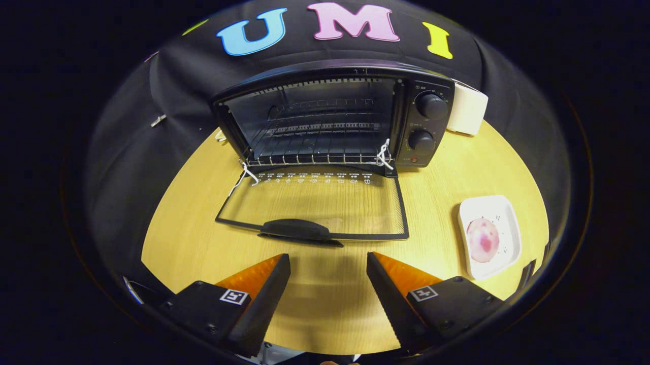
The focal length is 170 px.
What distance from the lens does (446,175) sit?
0.257m

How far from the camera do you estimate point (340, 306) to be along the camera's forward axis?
0.510ft

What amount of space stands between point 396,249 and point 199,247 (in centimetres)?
34.1

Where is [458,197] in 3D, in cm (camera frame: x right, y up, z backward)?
(22.4, -1.6, -22.4)

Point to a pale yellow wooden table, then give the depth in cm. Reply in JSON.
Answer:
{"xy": [203, 223], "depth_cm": 25.5}

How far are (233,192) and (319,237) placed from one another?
21.3 centimetres

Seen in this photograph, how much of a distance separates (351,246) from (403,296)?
14.3 centimetres

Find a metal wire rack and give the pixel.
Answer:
(315,152)

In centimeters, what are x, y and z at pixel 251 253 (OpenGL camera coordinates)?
(-11.7, -11.1, -21.4)

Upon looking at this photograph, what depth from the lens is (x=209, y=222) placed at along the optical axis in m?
0.255

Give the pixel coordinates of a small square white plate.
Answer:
(508, 213)

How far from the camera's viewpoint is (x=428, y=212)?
22.2cm

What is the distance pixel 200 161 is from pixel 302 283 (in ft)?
1.555

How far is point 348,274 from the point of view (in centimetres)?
18.4

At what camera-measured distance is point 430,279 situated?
8.0cm

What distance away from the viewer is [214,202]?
283 mm

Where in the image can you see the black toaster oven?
(334, 118)

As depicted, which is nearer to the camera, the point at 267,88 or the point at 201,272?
the point at 267,88

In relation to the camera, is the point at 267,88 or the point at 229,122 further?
the point at 229,122

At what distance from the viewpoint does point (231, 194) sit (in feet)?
0.948

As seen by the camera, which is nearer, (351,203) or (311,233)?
(311,233)
